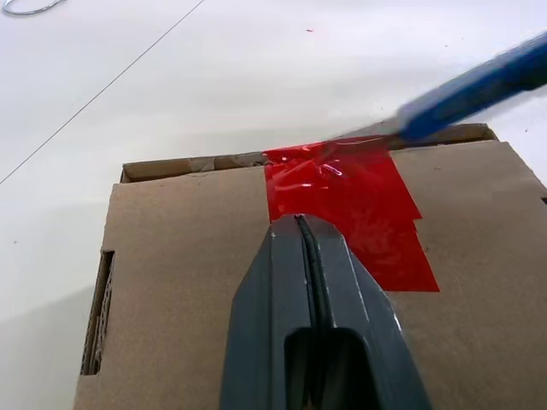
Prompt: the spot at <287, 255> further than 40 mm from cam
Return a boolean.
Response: true

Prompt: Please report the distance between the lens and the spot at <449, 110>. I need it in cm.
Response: 12.7 cm

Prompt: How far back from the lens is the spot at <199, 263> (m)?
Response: 0.099 m

